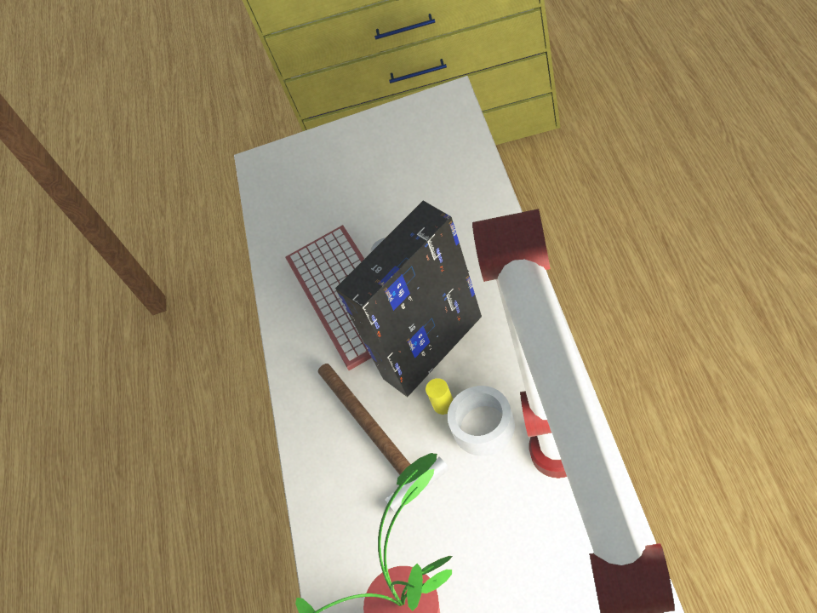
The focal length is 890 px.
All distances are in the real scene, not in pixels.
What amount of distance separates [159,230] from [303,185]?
4.307 ft

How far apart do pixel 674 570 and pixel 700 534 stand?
106 millimetres

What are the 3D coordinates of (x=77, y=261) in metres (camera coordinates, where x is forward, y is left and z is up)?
(3.027, 1.122, 0.151)

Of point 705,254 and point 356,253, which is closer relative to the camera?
point 356,253

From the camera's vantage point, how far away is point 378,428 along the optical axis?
1483mm

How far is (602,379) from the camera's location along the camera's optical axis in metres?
2.342

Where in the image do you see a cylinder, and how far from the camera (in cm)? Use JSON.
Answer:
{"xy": [439, 395], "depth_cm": 144.9}

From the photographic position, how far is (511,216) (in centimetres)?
93.7

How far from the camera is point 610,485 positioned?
34.80 inches

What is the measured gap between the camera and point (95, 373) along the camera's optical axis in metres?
2.744

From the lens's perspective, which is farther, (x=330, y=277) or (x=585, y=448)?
(x=330, y=277)

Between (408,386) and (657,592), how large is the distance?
715 millimetres

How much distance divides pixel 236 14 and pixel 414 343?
255.2 cm

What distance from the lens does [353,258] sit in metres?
1.702

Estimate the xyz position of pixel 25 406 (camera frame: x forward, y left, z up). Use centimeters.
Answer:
(273.7, 117.3, -30.6)

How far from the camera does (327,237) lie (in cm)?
174.6

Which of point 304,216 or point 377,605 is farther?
point 304,216

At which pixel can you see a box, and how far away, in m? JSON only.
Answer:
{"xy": [412, 298], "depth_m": 1.384}

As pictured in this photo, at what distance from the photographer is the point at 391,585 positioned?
113.8 centimetres
